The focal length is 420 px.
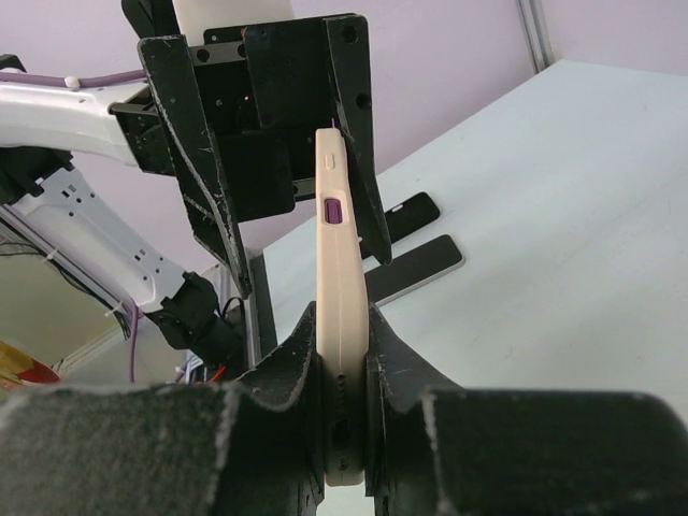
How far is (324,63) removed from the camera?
221mm

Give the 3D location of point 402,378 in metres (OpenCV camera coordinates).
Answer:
(0.010, 0.023, 0.080)

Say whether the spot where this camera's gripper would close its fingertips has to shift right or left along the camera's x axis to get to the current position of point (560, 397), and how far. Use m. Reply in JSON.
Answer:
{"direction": "right", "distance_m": 0.019}

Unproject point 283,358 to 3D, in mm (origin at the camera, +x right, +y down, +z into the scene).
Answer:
(-14, 22, 93)

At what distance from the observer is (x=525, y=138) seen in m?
0.68

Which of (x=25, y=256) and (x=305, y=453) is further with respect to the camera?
(x=25, y=256)

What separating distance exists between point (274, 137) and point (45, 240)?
726 mm

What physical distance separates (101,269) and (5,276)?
18.51 inches

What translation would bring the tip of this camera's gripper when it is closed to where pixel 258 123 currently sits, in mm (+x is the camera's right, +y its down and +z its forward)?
(-47, -91, 76)

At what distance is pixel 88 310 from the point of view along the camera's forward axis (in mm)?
896

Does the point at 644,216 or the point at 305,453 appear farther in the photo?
the point at 644,216

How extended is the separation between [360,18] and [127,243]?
16.62 inches

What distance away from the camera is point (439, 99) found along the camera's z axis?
846 millimetres

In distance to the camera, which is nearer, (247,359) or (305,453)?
(305,453)

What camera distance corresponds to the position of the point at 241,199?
0.24 m

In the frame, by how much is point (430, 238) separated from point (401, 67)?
1.255 feet

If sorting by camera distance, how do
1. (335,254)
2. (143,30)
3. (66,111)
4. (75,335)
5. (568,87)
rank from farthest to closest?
(75,335), (568,87), (66,111), (143,30), (335,254)

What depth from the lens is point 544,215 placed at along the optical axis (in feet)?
1.75

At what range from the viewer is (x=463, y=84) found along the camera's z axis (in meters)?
0.84

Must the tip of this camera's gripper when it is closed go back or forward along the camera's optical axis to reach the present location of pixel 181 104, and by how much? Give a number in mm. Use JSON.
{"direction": "forward", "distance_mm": 40}

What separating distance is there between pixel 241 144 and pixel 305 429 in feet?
0.61

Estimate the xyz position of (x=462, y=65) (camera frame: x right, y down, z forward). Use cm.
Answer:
(22.5, -38.6, 82.5)

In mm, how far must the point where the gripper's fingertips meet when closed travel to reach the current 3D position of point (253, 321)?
557

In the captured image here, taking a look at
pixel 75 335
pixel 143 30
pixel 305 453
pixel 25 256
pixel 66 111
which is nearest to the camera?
pixel 305 453

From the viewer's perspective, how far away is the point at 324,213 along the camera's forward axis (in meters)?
0.13

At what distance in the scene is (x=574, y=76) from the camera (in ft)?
2.45

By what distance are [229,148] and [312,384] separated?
0.566 feet
